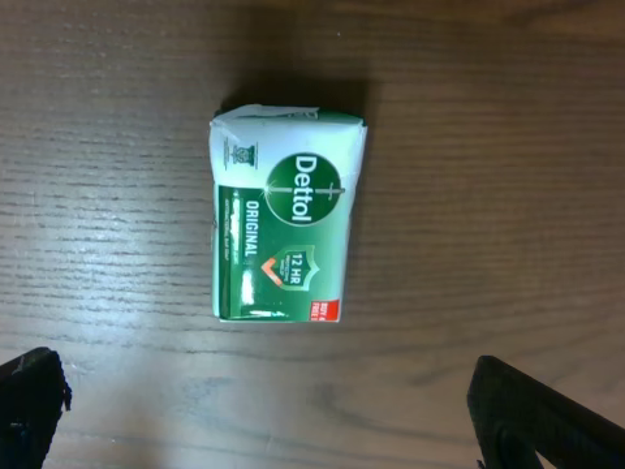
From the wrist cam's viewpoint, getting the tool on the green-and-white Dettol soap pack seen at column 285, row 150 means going up.
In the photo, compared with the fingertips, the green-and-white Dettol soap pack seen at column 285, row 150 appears higher.
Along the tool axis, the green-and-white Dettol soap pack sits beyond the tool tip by 75 mm.
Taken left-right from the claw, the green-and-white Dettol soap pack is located 9 mm to the right.
